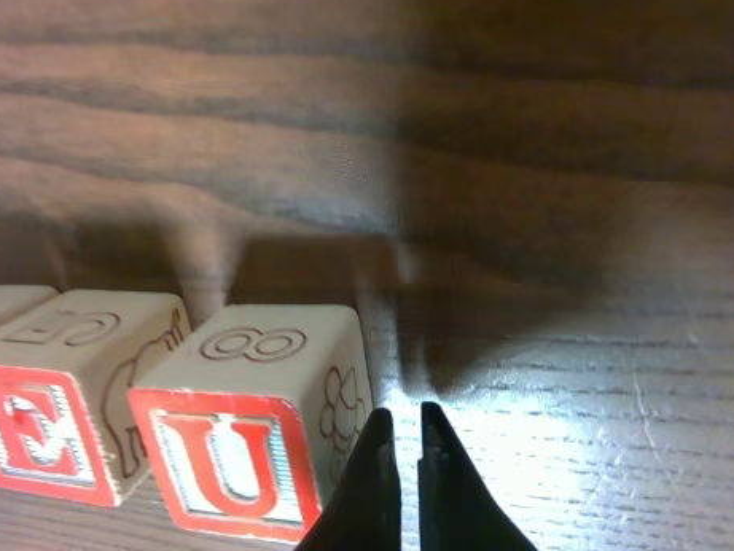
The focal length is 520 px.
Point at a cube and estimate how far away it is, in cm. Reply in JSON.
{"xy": [42, 376], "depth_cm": 8.4}
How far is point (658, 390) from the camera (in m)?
0.093
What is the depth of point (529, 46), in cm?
7.8
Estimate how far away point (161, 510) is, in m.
0.138
